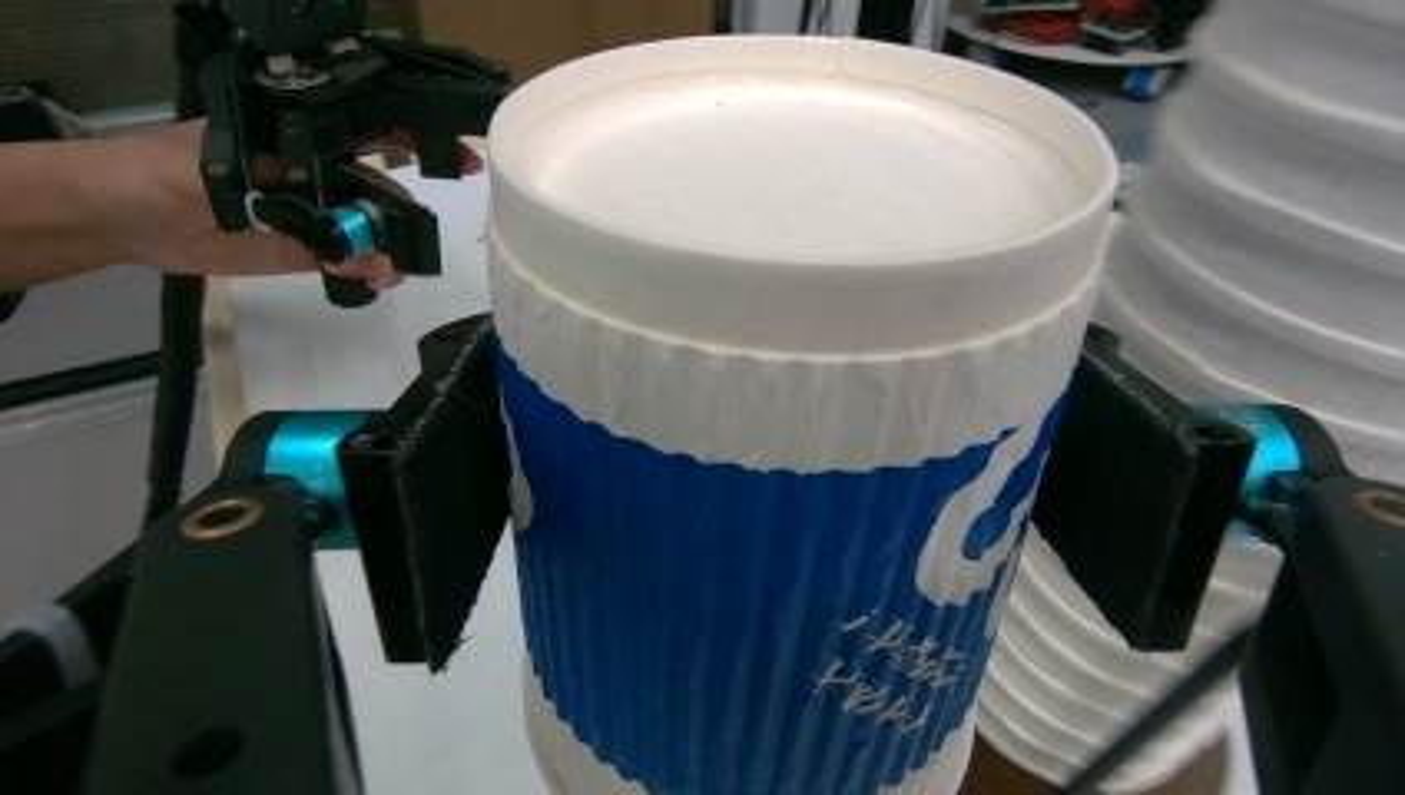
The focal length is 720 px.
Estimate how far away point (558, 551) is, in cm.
8.2
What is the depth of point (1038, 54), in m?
2.489
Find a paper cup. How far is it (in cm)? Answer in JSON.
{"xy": [796, 213], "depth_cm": 7.0}
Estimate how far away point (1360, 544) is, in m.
0.061
